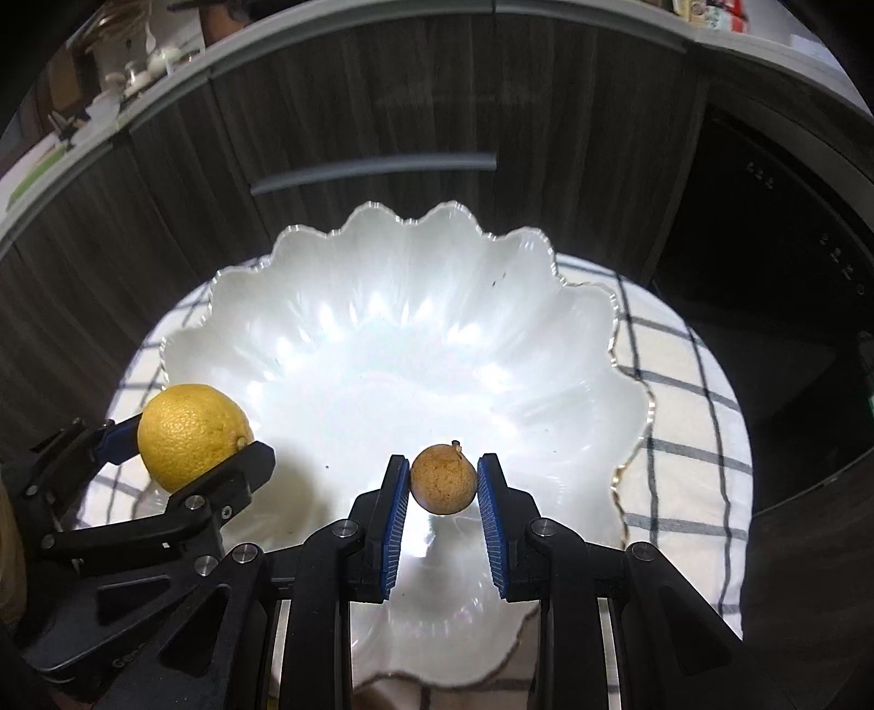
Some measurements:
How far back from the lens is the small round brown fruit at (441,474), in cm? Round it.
Roughly 11 cm.
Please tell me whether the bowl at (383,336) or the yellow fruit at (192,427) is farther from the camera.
The bowl, it's more distant.
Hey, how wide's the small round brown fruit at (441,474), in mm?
It measures about 24 mm.
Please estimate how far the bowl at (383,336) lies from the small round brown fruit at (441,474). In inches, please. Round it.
Around 6 in.
